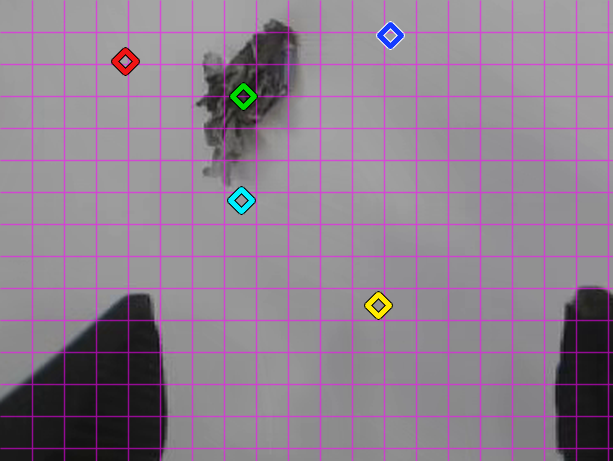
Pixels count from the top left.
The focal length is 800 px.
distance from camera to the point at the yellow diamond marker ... 28 centimeters
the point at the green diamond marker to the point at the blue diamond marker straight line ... 5 centimeters
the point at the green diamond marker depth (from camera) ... 26 centimeters
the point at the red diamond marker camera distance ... 28 centimeters
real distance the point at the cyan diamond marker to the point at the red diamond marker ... 6 centimeters
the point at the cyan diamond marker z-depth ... 28 centimeters
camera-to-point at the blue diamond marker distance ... 26 centimeters
